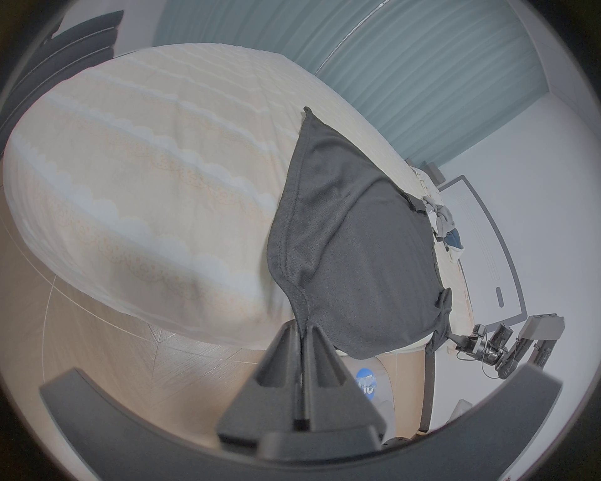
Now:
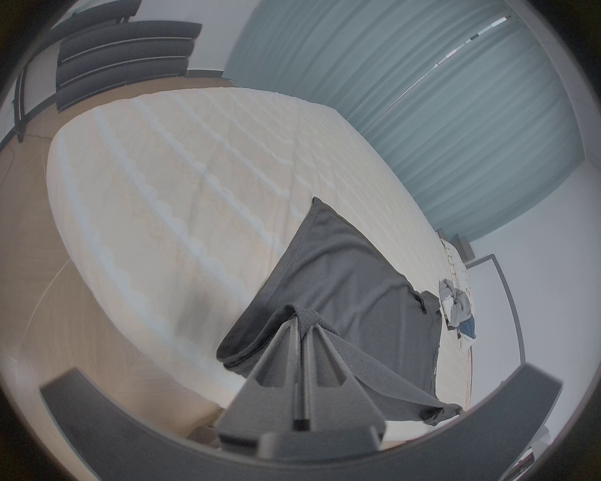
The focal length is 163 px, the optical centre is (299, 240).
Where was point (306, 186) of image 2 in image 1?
[281, 108]
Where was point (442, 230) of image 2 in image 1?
[409, 159]
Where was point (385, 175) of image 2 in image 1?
[347, 108]
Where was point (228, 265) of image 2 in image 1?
[231, 169]
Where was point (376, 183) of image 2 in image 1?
[341, 113]
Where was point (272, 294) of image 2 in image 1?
[286, 190]
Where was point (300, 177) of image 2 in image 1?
[273, 101]
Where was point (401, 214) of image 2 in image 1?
[371, 139]
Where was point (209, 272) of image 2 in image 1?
[213, 177]
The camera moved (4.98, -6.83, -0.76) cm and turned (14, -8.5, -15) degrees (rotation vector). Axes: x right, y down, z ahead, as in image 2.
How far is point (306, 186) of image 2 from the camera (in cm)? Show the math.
Same point in image 1: (281, 108)
Lens distortion: too large to triangulate
Estimated depth ≈ 30.8 cm
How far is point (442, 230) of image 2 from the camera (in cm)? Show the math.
Same point in image 1: (409, 159)
Lens distortion: too large to triangulate
Estimated depth ≈ 144.5 cm
